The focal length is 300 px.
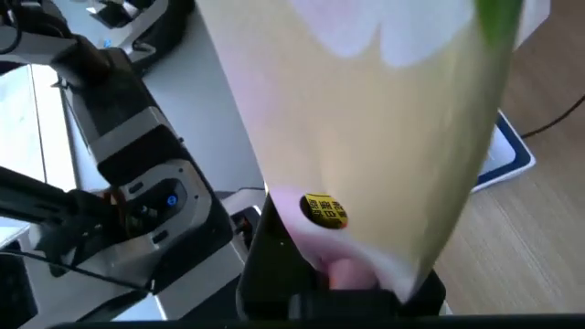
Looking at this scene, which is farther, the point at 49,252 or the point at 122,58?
the point at 122,58

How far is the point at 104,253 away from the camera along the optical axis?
449 mm

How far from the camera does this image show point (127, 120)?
58.4cm

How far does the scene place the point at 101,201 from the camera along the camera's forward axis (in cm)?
42.8

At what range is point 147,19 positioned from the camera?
1.65 meters

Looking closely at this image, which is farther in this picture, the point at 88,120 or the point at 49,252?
the point at 88,120

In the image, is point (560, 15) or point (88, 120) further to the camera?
point (88, 120)

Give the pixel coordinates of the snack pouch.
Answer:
[366, 109]

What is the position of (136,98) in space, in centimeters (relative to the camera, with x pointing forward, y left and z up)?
(60.3, 31.6, 13.4)

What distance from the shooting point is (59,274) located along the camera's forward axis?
441 millimetres

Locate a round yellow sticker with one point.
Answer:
(325, 210)

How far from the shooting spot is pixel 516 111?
1.497 feet

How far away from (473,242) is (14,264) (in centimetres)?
69.9

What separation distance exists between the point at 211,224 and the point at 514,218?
46.6 centimetres

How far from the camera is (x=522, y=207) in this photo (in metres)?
0.43

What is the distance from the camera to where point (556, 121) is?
1.438 feet

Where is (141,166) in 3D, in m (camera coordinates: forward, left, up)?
(0.560, 0.285, -0.005)

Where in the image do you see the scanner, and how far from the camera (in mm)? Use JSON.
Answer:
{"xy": [507, 150], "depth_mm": 422}

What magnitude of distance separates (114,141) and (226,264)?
0.33 metres

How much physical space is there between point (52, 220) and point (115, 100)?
0.31m
